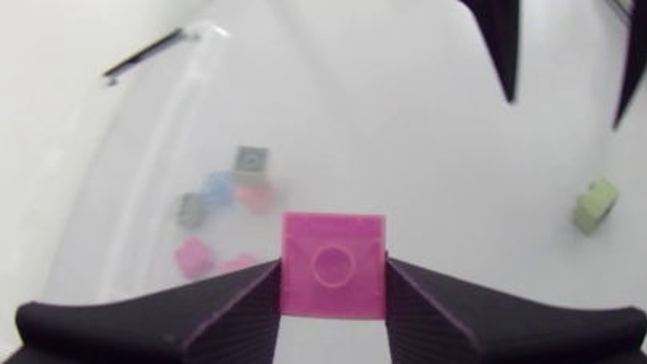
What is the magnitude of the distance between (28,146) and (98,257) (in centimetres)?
25.6

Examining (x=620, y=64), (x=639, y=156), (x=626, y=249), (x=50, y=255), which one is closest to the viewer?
(x=626, y=249)

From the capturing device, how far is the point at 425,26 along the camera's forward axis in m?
0.42

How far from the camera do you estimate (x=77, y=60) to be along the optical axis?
0.58 m

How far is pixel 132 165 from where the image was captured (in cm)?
52.7

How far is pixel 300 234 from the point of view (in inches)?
4.17

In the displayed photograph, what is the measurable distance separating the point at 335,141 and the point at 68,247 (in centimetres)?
48.2

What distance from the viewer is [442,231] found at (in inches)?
10.85

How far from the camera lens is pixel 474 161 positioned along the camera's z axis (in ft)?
0.97

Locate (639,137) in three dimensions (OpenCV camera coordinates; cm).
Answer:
(28.5, -3.8, 23.4)

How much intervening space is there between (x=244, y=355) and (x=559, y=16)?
477mm

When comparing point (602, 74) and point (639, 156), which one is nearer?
point (639, 156)

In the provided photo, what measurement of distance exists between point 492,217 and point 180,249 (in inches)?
12.43

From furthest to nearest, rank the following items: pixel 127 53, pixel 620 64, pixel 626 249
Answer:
pixel 127 53 → pixel 620 64 → pixel 626 249

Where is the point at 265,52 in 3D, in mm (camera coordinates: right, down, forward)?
(-93, -204, 541)

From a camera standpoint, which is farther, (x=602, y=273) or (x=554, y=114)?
(x=554, y=114)

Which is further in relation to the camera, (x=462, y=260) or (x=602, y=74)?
(x=602, y=74)

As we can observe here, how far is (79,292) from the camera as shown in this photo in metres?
0.42

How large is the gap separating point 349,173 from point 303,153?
0.214 ft

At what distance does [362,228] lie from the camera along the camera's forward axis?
4.15 inches

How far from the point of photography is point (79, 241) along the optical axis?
48.5cm

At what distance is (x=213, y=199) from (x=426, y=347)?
0.37 m

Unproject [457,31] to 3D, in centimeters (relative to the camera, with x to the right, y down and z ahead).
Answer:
(16.4, -18.4, 39.7)
